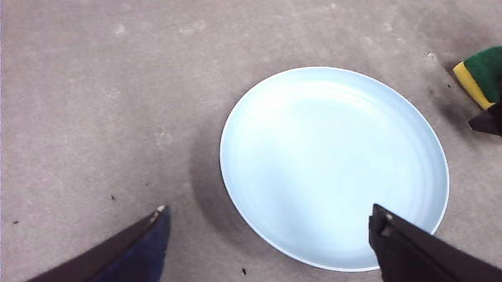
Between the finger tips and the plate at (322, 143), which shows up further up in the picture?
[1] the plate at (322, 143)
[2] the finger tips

[1] the plate at (322, 143)

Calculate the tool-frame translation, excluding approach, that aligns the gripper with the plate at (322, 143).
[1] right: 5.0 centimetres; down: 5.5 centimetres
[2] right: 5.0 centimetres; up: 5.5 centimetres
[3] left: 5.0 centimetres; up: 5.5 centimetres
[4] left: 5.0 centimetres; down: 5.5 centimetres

[1] right: 5.0 centimetres; down: 5.5 centimetres

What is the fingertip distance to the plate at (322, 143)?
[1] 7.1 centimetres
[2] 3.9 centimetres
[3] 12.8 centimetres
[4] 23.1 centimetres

[4] 23.1 centimetres

